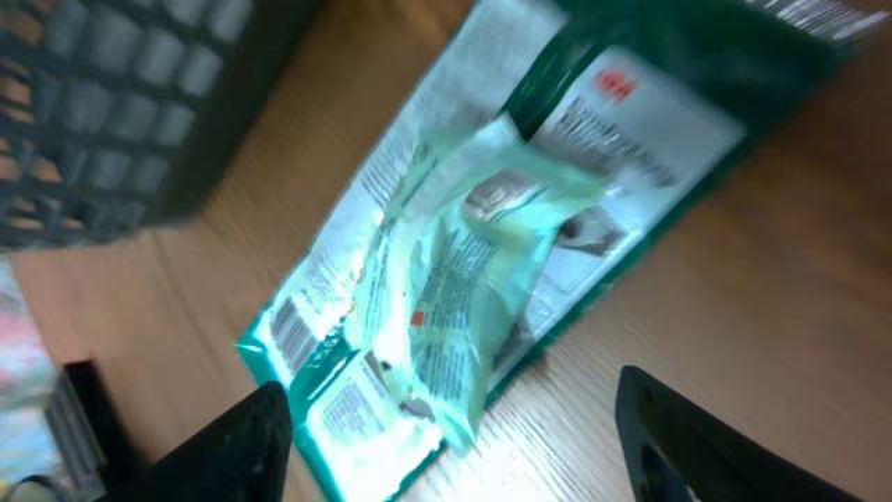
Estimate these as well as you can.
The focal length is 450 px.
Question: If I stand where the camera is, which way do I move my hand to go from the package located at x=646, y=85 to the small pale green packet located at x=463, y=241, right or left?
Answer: Left.

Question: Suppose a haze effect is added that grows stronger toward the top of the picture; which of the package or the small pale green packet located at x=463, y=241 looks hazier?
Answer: The package.

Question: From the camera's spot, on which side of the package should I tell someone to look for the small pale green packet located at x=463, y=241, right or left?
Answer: Left.

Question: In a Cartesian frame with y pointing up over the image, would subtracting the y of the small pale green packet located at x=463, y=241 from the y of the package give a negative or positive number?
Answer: Positive.

